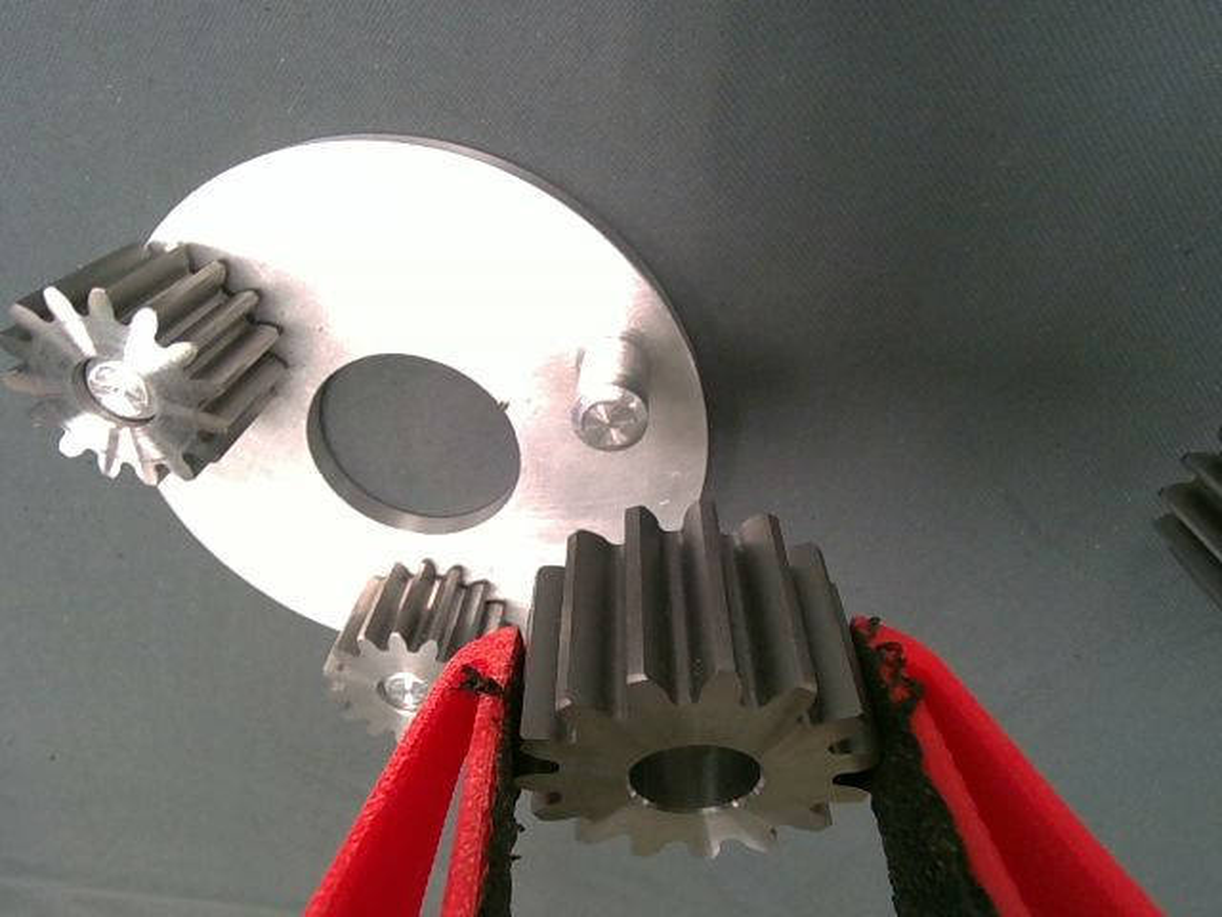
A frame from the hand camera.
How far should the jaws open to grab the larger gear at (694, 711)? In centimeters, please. 3.7 cm
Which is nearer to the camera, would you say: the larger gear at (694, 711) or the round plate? the larger gear
